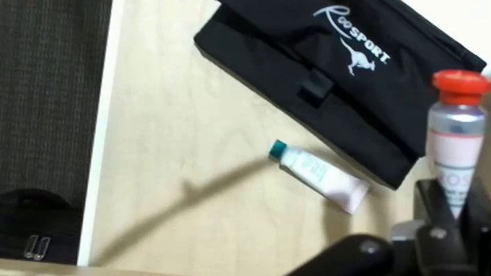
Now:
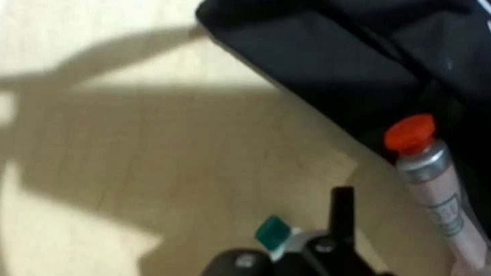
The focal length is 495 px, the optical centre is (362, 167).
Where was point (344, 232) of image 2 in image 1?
on the gripper
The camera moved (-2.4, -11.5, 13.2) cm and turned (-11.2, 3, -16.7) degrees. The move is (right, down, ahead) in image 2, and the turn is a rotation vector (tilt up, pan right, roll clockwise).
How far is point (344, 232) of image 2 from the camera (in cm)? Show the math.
Match in image 1: it moves with the camera, so can't triangulate
Depth by eye ≈ 13.2 cm
